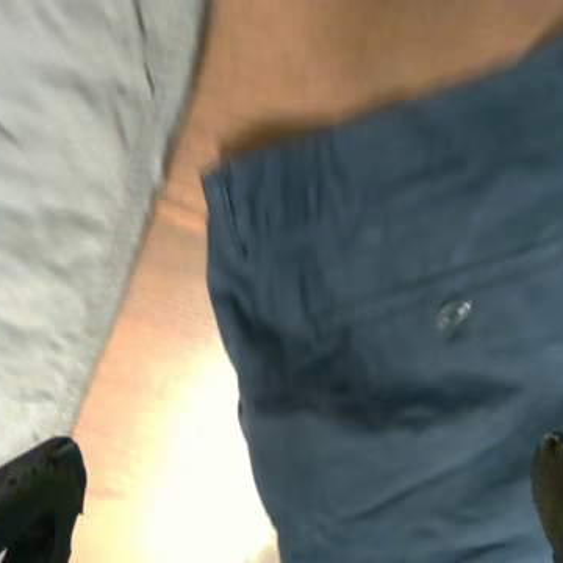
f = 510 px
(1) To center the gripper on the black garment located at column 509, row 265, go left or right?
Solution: Right.
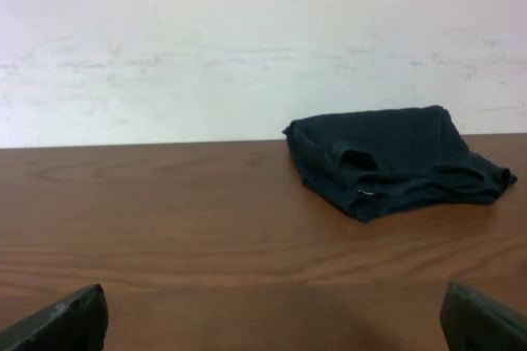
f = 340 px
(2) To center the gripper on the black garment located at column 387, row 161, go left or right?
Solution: Right.
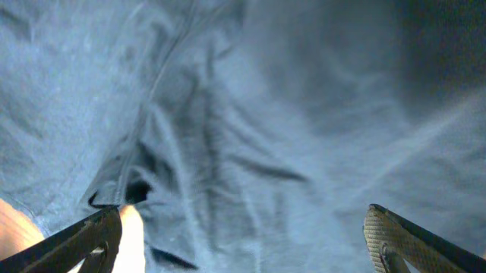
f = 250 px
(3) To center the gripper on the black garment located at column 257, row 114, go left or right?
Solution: Right.
